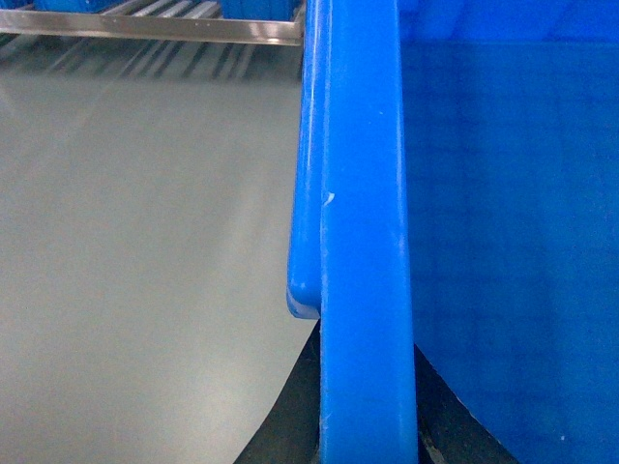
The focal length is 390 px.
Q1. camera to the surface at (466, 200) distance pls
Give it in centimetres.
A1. 24.0 cm

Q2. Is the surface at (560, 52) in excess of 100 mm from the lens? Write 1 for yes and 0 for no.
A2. 1

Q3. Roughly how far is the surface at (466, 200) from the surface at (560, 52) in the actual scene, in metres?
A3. 0.134 m

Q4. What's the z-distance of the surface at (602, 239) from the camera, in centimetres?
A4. 23.9 cm

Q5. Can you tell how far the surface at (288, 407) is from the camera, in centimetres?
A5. 6.9 cm

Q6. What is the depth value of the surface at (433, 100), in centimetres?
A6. 26.2 cm

